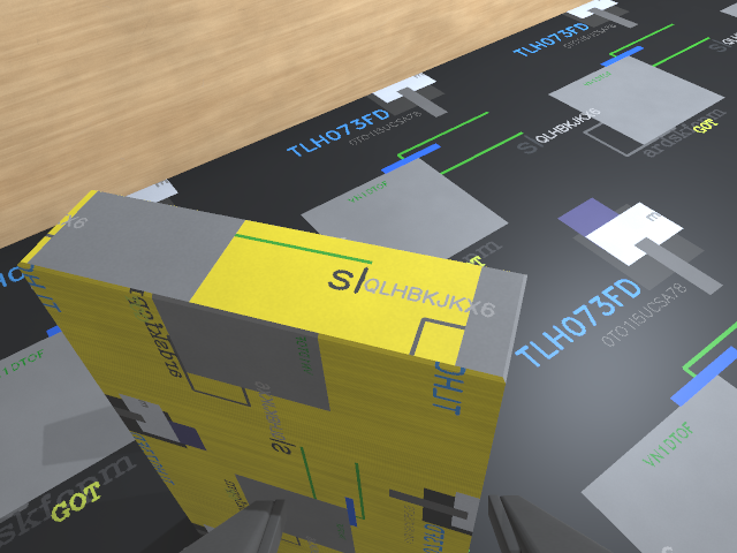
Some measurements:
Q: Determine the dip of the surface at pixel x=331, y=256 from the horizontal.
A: approx. 0°
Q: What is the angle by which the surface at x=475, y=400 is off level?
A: approx. 90°
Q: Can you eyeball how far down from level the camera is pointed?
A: approx. 47°
